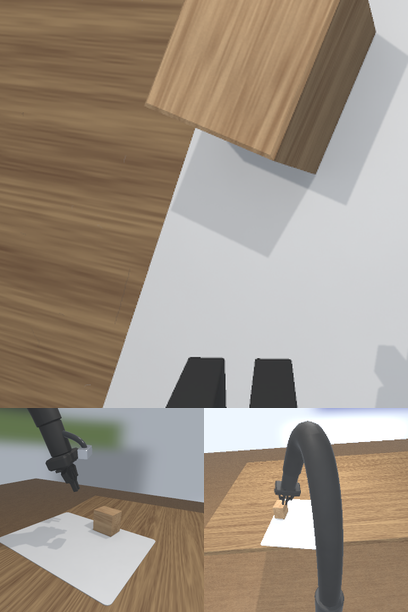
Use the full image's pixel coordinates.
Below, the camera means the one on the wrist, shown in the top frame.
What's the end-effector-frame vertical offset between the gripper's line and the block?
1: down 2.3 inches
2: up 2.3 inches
2: up 2.3 inches
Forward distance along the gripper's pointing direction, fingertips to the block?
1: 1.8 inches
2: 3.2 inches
2: 3.2 inches
